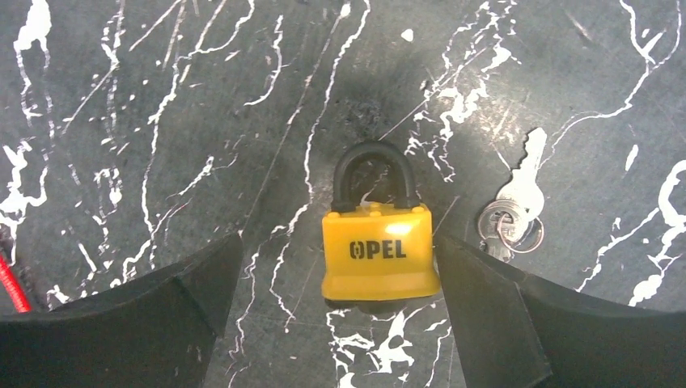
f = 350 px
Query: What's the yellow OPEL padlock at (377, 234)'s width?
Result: Roughly 4.3 cm.
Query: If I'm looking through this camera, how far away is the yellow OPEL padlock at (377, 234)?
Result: That's 13.7 cm.
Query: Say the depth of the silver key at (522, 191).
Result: 14.8 cm from the camera.
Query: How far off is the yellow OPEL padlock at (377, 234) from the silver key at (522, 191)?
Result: approx 6.6 cm
